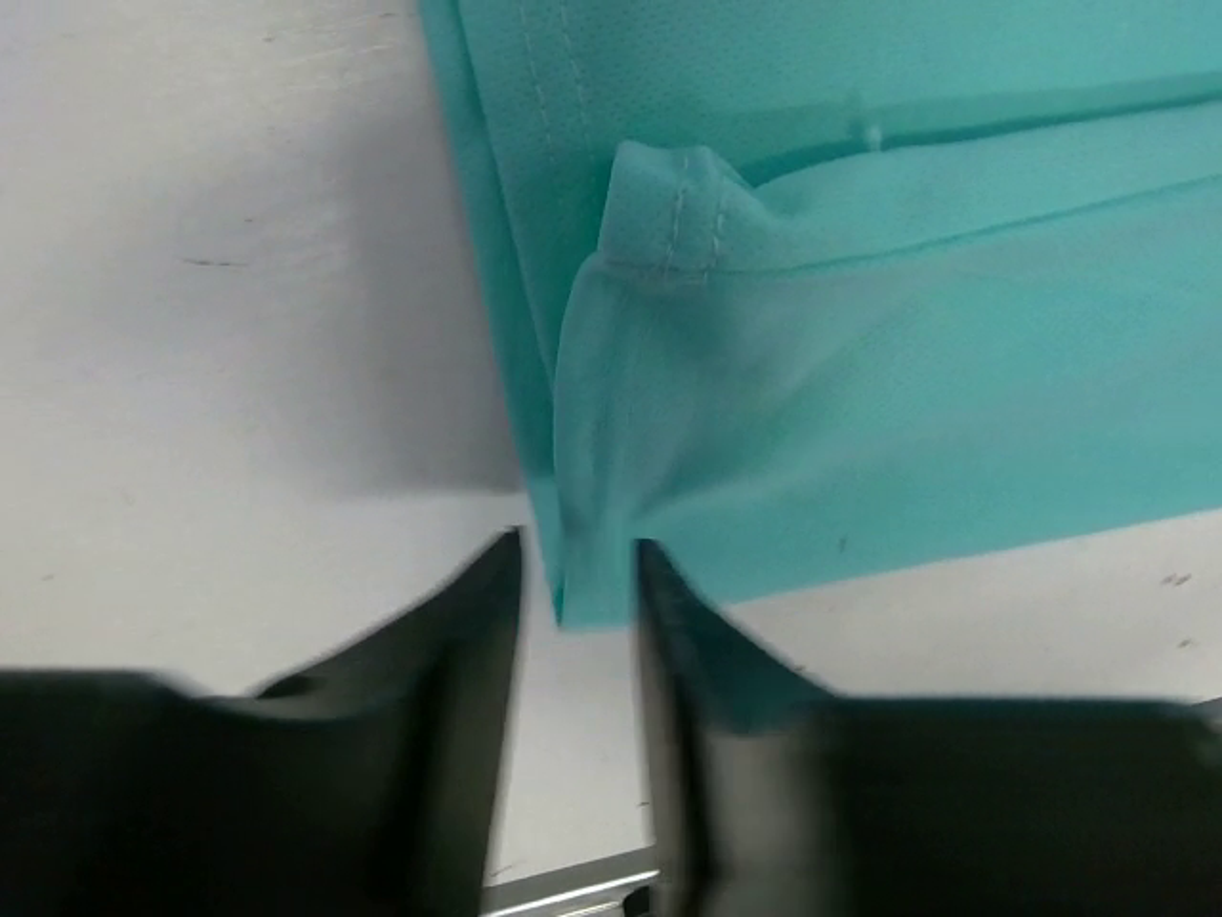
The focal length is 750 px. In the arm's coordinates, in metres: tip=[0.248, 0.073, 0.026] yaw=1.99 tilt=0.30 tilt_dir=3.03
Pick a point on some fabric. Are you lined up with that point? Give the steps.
Fabric: at (854, 277)
Going straight down, the gripper lands at: (573, 520)
Gap right in the picture ≈ 0.053 m
Gap up in the picture ≈ 0.050 m
Picture right, in the arm's axes = (cos(yaw), sin(yaw)) = (cos(1.99), sin(1.99)) = (-0.407, 0.913)
Picture up, in the arm's axes = (-sin(yaw), cos(yaw)) = (-0.913, -0.407)
Move = gap right * picture right + gap up * picture up = 0.053 * (-0.407, 0.913) + 0.050 * (-0.913, -0.407) = (-0.067, 0.028) m
New position = tip + move = (0.248, 0.073) + (-0.067, 0.028) = (0.181, 0.101) m
Distance to move = sqrt((-0.067)^2 + 0.028^2) = 0.073 m
Lined up (within 0.02 m)? 0.073 >= 0.02, so no
